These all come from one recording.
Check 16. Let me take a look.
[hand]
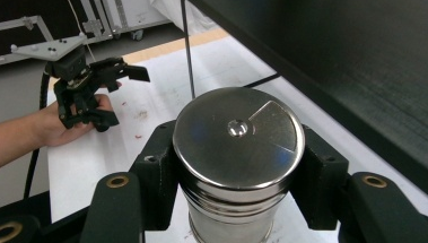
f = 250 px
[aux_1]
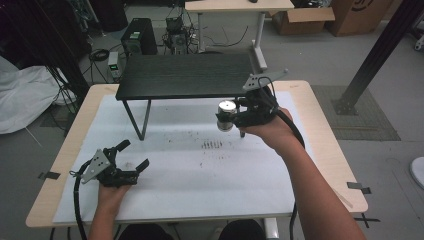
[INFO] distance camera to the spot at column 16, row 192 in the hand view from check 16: 1.15 meters
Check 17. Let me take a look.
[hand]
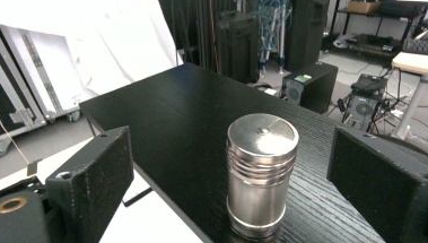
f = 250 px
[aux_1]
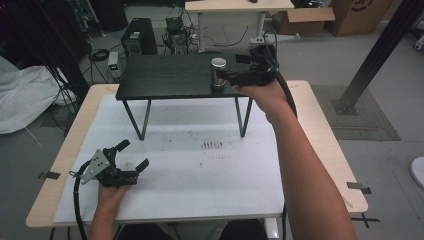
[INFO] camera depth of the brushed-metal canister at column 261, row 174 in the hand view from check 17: 0.13 meters
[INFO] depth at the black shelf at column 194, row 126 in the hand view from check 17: 0.29 meters
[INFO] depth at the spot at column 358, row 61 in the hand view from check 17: 2.64 meters
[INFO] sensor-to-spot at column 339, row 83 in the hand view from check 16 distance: 0.17 meters
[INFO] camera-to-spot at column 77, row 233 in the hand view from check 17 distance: 0.06 meters
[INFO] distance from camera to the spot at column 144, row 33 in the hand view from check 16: 2.03 meters
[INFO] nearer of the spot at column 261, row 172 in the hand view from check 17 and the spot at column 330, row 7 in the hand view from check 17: The spot at column 261, row 172 in the hand view from check 17
